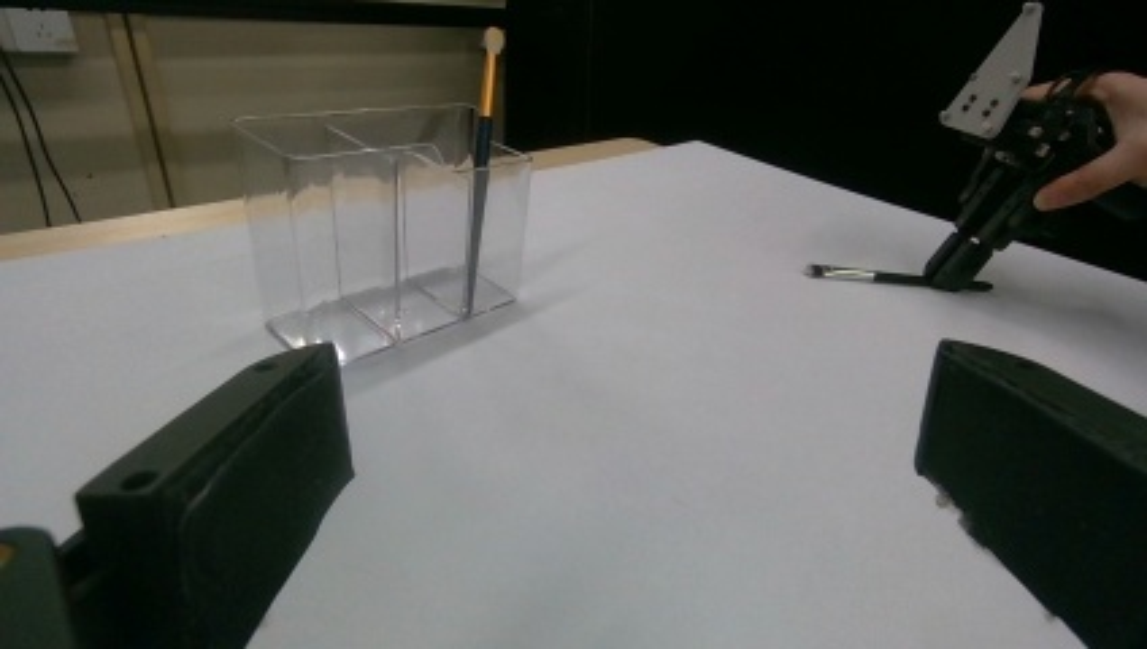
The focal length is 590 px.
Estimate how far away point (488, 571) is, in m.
0.197
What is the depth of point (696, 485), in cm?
24.4
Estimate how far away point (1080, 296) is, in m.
0.471
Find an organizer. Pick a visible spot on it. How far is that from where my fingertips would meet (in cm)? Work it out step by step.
Where the fingertips would meet: pixel (624, 363), depth ≈ 11.4 cm
Organizer: pixel (369, 190), depth ≈ 24.7 cm
Ahead = object depth − fingertip depth = 24.7 − 11.4 = 13.3 cm
Right of the fingertips ≈ -9.6 cm
Down from the fingertips ≈ -6.4 cm
Total distance = √(ahead² + right² + down²) = √(13.3² + (-9.6)² + (-6.4)²) = 17.6 cm
